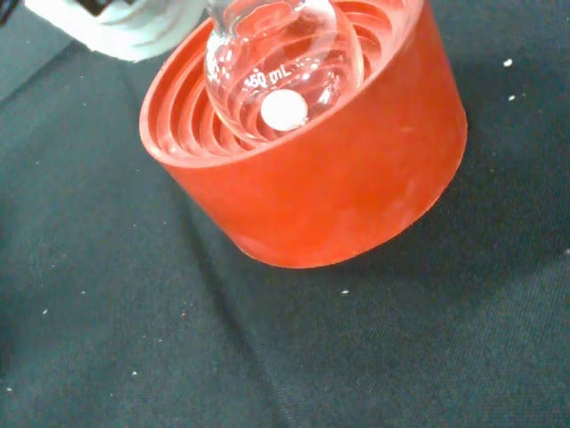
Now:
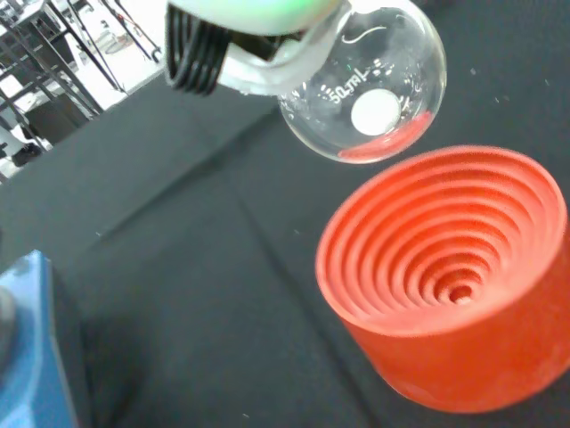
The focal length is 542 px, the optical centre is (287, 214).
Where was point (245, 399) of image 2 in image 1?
[85, 274]
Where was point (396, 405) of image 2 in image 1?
[241, 266]
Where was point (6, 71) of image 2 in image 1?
out of view
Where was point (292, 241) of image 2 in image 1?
hidden
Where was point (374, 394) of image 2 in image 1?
[219, 257]
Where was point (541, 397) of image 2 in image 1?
[395, 244]
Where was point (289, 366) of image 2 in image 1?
[137, 235]
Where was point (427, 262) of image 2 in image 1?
hidden
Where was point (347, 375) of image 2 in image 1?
[195, 240]
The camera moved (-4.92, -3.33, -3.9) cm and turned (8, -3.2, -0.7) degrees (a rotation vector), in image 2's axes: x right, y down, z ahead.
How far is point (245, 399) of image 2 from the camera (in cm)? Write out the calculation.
Match in image 1: (85, 274)
Lens distortion: small
Corrected for the turn = (85, 274) rotated by (-8, 3.2, 0.7) degrees = (113, 348)
Parallax in x = 113 - 245 = -132 px
Pixels from centre = 113 - 287 = -174 px
Depth = (focal length * move right - pixels from centre * move ahead) / parallax = (542 * (-4.92) - (-174) * (-3.9)) / (-132) = (-2666.64 - 678.6) / (-132) = -3345.24 / (-132) = 25.3 cm
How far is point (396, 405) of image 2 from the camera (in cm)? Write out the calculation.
Match in image 1: (241, 266)
Lens distortion: small
Corrected for the turn = (241, 266) rotated by (-8, 3.2, 0.7) degrees = (270, 343)
Parallax in x = 270 - 396 = -126 px
Pixels from centre = 270 - 287 = -17 px
Depth = (focal length * move right - pixels from centre * move ahead) / parallax = (542 * (-4.92) - (-17) * (-3.9)) / (-126) = (-2666.64 - 66.3) / (-126) = -2732.94 / (-126) = 21.7 cm
